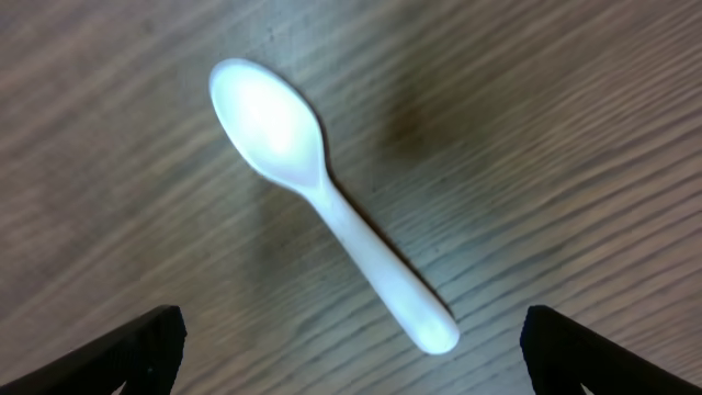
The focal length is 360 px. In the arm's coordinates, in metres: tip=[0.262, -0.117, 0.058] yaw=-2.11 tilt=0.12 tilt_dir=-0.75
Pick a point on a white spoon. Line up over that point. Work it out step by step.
White spoon: pixel (330, 209)
Where the gripper would land: (344, 233)
Offset right in the image ~ -0.006 m
Offset up in the image ~ 0.012 m
Image right, in the arm's axes = (cos(yaw), sin(yaw)) = (cos(-2.11), sin(-2.11)) = (-0.513, -0.858)
Image up, in the arm's axes = (-sin(yaw), cos(yaw)) = (0.858, -0.513)
Move = offset right * image right + offset up * image up = -0.006 * (-0.513, -0.858) + 0.012 * (0.858, -0.513) = (0.013, -0.001) m
Goal = tip + move = (0.262, -0.117) + (0.013, -0.001) = (0.275, -0.118) m
Distance to move = sqrt(0.013**2 + (-0.001)**2) = 0.013 m
Lined up to begin with (within 0.02 m)? 0.013 < 0.02, so yes
